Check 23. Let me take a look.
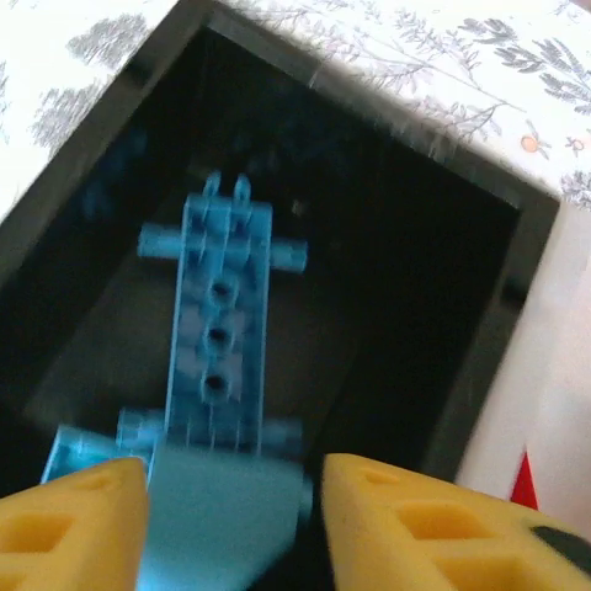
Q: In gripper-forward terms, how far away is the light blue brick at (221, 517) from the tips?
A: 0.014 m
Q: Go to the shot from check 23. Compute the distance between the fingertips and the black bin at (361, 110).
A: 0.100 m
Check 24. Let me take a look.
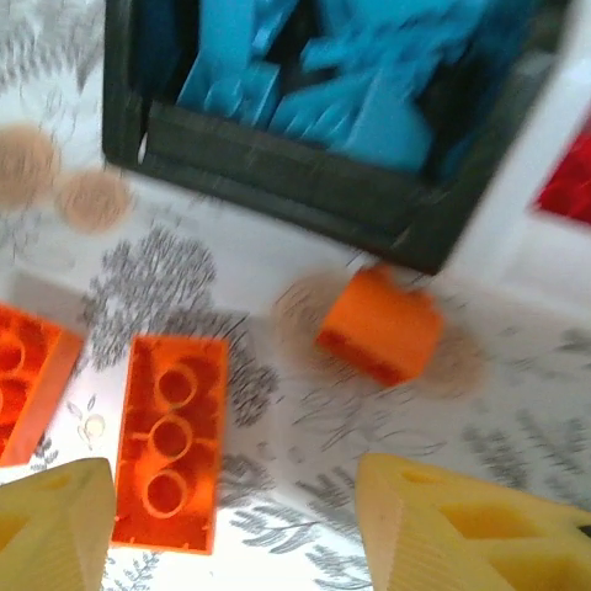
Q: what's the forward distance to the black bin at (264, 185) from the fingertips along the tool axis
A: 0.083 m
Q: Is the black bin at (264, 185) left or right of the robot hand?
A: right
